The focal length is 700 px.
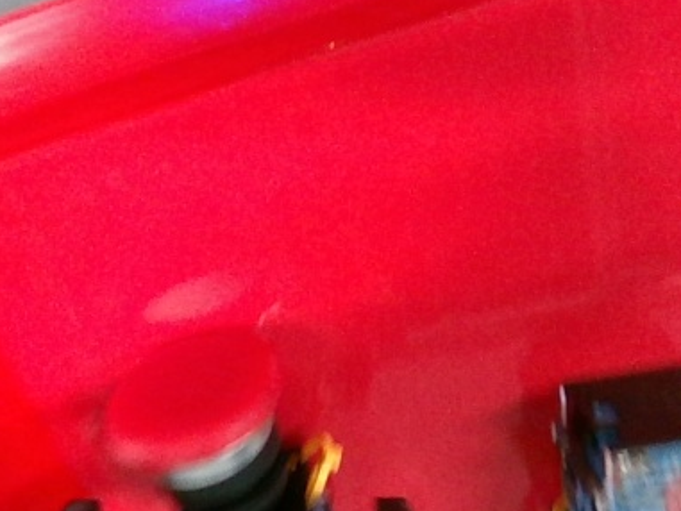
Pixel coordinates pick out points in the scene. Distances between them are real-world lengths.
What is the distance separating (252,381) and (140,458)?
28 mm

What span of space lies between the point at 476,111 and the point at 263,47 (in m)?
0.04

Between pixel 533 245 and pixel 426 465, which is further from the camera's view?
pixel 426 465

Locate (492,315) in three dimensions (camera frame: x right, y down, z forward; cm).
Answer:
(3.5, 1.4, 16.6)

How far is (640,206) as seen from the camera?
0.16 m

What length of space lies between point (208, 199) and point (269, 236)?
1.6 centimetres

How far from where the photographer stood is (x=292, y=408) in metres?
0.17

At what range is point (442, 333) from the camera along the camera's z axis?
6.57 inches

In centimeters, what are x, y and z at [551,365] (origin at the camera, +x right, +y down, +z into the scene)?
(5.2, 2.7, 17.4)

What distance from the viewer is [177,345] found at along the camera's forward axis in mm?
161

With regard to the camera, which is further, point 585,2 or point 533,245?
point 533,245

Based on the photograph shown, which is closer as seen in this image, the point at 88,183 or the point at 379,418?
the point at 88,183

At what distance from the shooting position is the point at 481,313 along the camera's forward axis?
0.545ft

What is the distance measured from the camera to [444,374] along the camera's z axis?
17.2 centimetres

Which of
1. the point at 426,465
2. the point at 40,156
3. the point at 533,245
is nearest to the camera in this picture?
the point at 40,156

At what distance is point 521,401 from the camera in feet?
0.58

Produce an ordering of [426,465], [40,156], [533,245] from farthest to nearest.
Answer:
[426,465] → [533,245] → [40,156]

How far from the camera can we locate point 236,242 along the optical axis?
0.15 m

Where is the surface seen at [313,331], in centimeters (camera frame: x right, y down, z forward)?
(-0.7, 1.8, 16.3)

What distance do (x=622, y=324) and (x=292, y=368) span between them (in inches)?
3.16

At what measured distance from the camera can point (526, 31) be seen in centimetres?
14.1

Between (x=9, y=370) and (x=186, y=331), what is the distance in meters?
0.04

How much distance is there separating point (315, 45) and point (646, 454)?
0.11m
